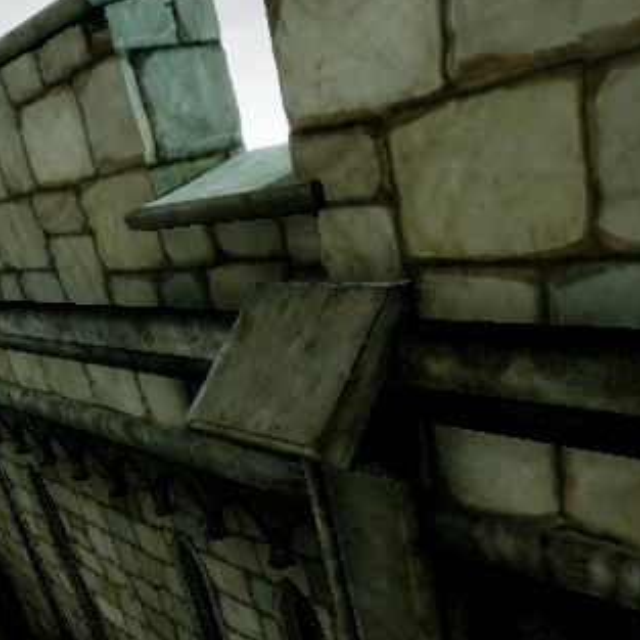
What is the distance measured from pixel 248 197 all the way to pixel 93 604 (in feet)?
16.7

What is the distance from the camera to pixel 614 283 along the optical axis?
158 cm

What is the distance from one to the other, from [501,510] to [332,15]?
1502mm

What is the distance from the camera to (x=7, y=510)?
259 inches

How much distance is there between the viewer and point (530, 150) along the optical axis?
162cm

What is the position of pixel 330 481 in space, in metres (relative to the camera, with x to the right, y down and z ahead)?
(0.03, 0.62, 2.42)

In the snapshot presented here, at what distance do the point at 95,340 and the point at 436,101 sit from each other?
79.9 inches

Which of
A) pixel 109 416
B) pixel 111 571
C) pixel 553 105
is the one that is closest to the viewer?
pixel 553 105

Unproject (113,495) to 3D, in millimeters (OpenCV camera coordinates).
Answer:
(-1438, 1226, 4328)

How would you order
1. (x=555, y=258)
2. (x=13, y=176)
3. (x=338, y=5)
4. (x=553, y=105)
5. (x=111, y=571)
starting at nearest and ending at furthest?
(x=553, y=105), (x=555, y=258), (x=338, y=5), (x=13, y=176), (x=111, y=571)

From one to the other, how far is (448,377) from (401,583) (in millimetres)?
982

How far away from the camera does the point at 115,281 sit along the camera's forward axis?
3.05 m

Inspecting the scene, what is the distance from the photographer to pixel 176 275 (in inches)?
107

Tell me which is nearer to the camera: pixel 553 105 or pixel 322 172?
pixel 553 105

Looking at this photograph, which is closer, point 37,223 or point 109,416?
point 37,223

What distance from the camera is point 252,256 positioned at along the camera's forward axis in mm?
2369

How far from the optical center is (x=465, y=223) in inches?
70.2

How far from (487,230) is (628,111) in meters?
0.41

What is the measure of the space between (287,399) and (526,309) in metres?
0.70

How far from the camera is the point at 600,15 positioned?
144 centimetres

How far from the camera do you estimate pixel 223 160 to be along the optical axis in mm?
2928

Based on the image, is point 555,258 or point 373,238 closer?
point 555,258

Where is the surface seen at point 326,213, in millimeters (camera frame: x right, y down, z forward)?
(9, -321, 2092)
